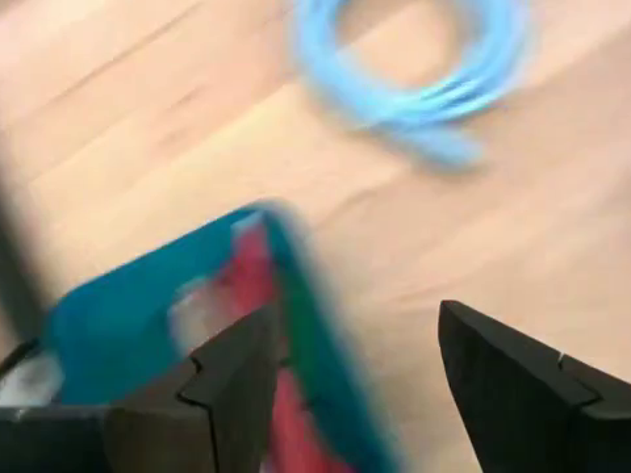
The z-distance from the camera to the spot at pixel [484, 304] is 23.4 cm.
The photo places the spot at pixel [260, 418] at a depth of 8.5 cm.
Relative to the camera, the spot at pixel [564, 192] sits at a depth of 23.7 cm.
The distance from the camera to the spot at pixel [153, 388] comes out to 6.4 cm.
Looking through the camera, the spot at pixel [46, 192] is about 29.2 cm away.
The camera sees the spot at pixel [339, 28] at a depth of 27.6 cm.
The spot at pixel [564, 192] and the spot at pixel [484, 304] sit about 7.7 cm from each other.
